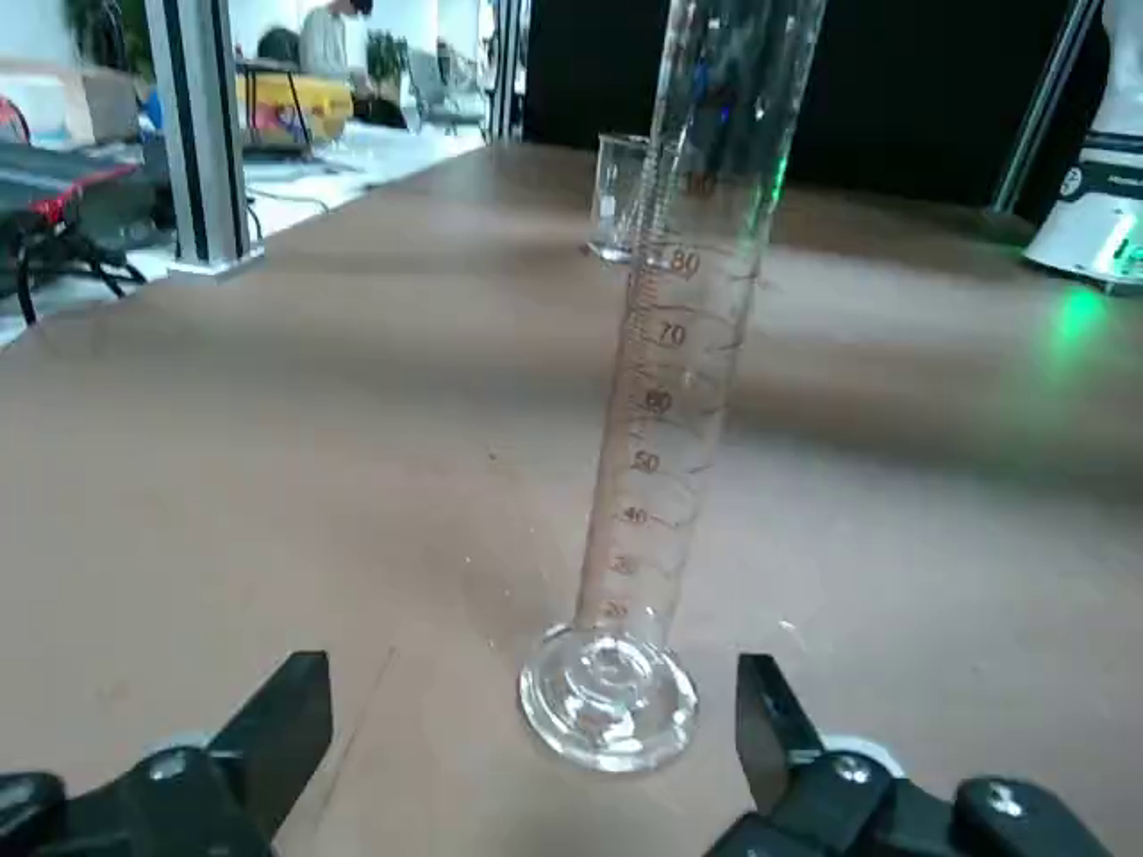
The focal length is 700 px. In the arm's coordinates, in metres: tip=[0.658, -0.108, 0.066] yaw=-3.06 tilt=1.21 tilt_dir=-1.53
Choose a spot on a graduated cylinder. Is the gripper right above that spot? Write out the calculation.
Graduated cylinder: at (667, 384)
Where the gripper would land: (521, 832)
Offset right in the picture ≈ 0.025 m
Offset up in the picture ≈ 0.039 m
Picture right, in the arm's axes = (cos(yaw), sin(yaw)) = (cos(-3.06), sin(-3.06)) = (-0.997, -0.082)
Picture up, in the arm's axes = (-sin(yaw), cos(yaw)) = (0.082, -0.997)
Move = offset right × picture right + offset up × picture up = 0.025 × (-0.997, -0.082) + 0.039 × (0.082, -0.997) = (-0.022, -0.041) m
New position = tip + move = (0.658, -0.108) + (-0.022, -0.041) = (0.636, -0.149) m
Distance to move = √((-0.022)² + (-0.041)²) = 0.047 m
Lined up (within 0.02 m)? 0.047 ≥ 0.02, so no
